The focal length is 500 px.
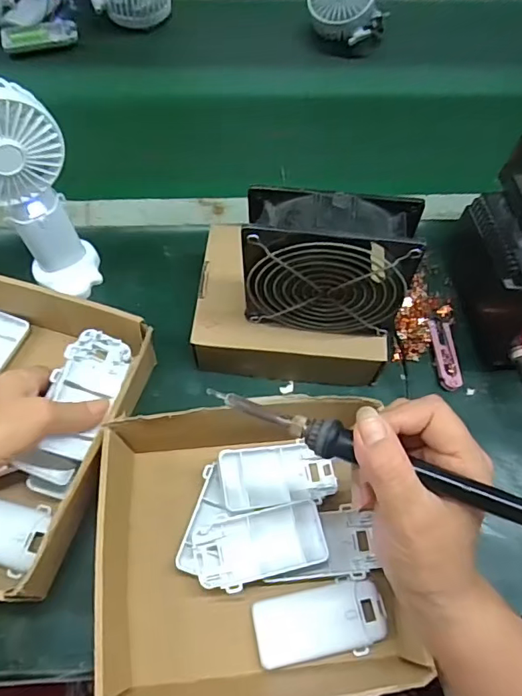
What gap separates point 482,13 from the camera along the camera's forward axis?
79.8cm

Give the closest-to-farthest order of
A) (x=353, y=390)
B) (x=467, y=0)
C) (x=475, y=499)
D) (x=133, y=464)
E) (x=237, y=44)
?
(x=475, y=499) < (x=133, y=464) < (x=353, y=390) < (x=237, y=44) < (x=467, y=0)

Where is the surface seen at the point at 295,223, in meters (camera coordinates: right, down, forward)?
(0.023, -0.083, 0.334)

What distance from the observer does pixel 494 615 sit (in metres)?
0.287

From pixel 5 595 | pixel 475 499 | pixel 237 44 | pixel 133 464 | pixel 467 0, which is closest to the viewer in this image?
pixel 475 499

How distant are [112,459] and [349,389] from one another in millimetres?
219

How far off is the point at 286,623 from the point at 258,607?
2.2 centimetres

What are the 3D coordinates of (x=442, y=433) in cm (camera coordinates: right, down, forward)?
(9.6, 4.5, 26.6)

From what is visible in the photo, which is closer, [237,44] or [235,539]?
[235,539]

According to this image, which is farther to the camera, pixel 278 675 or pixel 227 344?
pixel 227 344

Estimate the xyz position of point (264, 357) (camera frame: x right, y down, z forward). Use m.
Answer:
(0.003, 0.008, 0.447)

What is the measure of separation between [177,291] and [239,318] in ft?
0.350

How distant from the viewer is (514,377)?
45.1 cm

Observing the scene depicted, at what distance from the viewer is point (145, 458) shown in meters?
0.424

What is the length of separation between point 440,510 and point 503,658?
0.102m

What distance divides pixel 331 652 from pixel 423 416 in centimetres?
19.7

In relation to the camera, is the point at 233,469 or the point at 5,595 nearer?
the point at 5,595

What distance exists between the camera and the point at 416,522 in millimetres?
255

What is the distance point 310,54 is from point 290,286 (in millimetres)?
532

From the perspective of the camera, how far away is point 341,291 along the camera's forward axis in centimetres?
37.0

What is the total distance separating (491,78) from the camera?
813 mm

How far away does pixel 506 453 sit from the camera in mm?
437

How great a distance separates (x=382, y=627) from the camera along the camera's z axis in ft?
1.173
